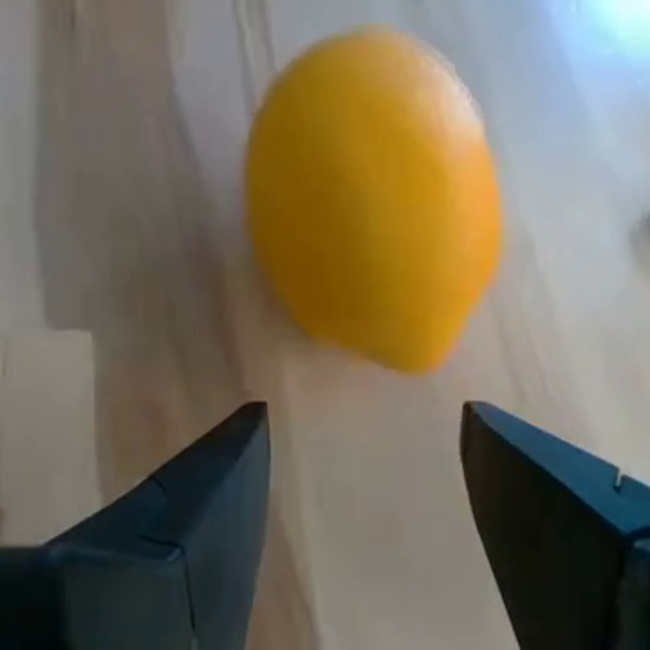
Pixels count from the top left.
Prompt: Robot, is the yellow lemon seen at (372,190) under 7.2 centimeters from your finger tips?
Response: Yes

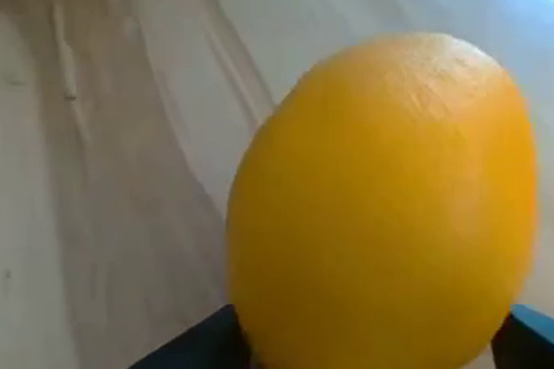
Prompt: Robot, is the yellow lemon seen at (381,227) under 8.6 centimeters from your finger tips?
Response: Yes

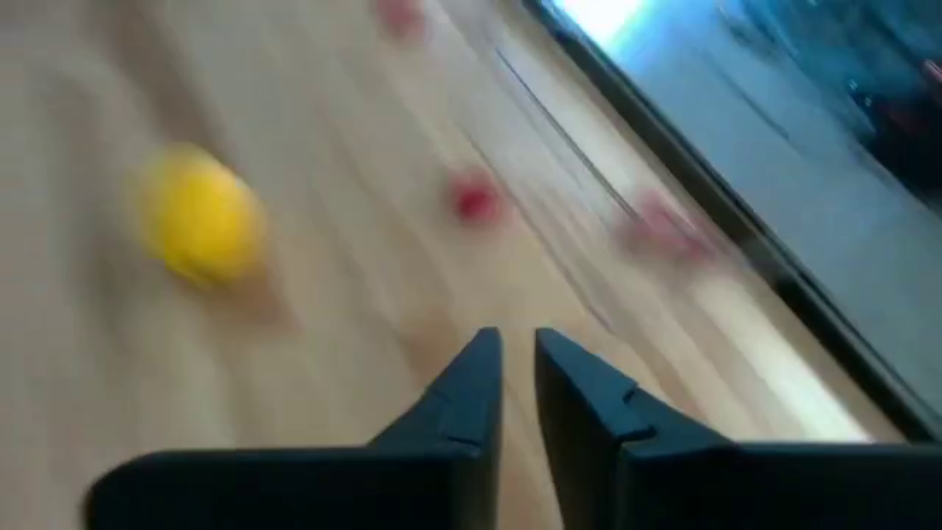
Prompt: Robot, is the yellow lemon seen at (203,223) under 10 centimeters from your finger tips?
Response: No

